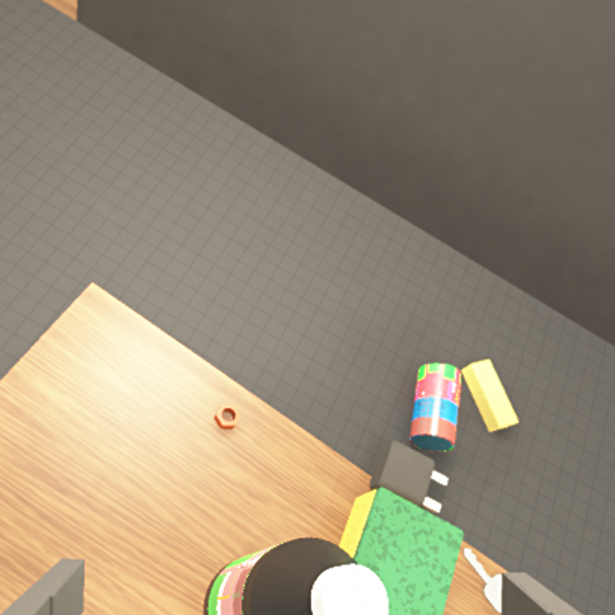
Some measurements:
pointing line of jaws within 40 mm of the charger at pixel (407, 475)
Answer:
No
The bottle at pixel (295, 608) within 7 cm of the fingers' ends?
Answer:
No
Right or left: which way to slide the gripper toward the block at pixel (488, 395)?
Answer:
right
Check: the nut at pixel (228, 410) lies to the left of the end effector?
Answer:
Yes
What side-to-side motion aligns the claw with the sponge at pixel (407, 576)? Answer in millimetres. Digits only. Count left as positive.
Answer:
-88
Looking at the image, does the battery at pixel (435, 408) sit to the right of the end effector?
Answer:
Yes
